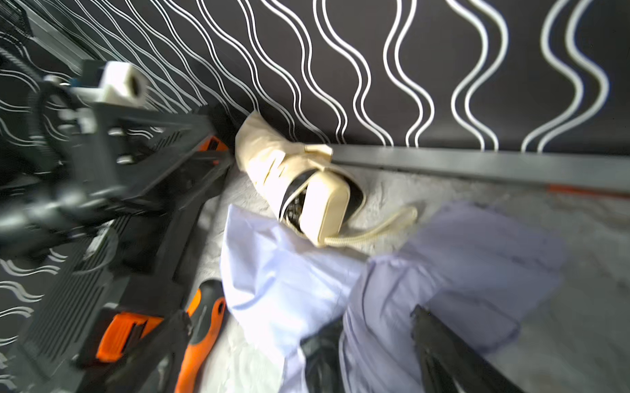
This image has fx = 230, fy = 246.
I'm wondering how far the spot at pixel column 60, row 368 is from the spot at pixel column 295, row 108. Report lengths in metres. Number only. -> 0.319
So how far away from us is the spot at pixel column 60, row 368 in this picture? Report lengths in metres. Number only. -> 0.182
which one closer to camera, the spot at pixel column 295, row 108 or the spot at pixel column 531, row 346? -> spot at pixel column 531, row 346
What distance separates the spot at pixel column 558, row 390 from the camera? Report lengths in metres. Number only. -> 0.108
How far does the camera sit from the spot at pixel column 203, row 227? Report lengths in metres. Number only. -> 0.316
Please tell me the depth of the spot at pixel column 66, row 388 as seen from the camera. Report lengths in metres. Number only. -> 0.170
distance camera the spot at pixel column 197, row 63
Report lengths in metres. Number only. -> 0.296
